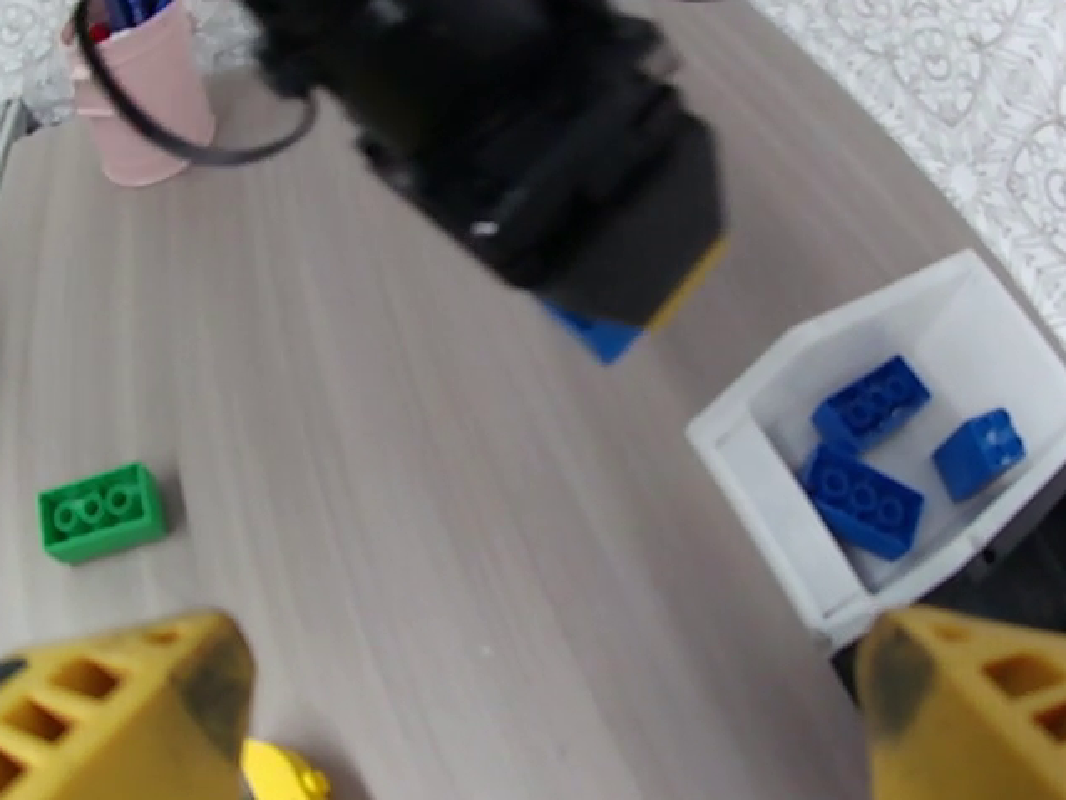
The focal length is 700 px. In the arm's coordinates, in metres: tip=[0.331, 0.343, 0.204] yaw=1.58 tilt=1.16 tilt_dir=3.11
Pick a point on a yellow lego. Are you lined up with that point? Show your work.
Yellow lego: pixel (288, 790)
Spot straight below the gripper: (525, 743)
Gap right in the image: about -0.087 m
Gap up in the image: about -0.031 m
Image right, in the arm's axes = (cos(yaw), sin(yaw)) = (cos(1.58), sin(1.58)) = (-0.009, 1.000)
Image up, in the arm's axes = (-sin(yaw), cos(yaw)) = (-1.000, -0.009)
Move = gap right * image right + gap up * image up = -0.087 * (-0.009, 1.000) + (-0.031) * (-1.000, -0.009) = (0.032, -0.087) m
New position = tip + move = (0.331, 0.343) + (0.032, -0.087) = (0.363, 0.256) m
Length of the move = sqrt(0.032^2 + (-0.087)^2) = 0.093 m
Lined up (within 0.02 m)? 0.093 >= 0.02, so no
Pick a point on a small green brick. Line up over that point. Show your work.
Small green brick: pixel (102, 514)
Spot straight below the gripper: (525, 743)
Gap right in the image: about -0.196 m
Gap up in the image: about 0.072 m
Image right, in the arm's axes = (cos(yaw), sin(yaw)) = (cos(1.58), sin(1.58)) = (-0.009, 1.000)
Image up, in the arm's axes = (-sin(yaw), cos(yaw)) = (-1.000, -0.009)
Move = gap right * image right + gap up * image up = -0.196 * (-0.009, 1.000) + 0.072 * (-1.000, -0.009) = (-0.070, -0.197) m
New position = tip + move = (0.331, 0.343) + (-0.070, -0.197) = (0.261, 0.146) m
Length of the move = sqrt((-0.070)^2 + (-0.197)^2) = 0.209 m
Lined up to begin with (within 0.02 m)? 0.209 >= 0.02, so no
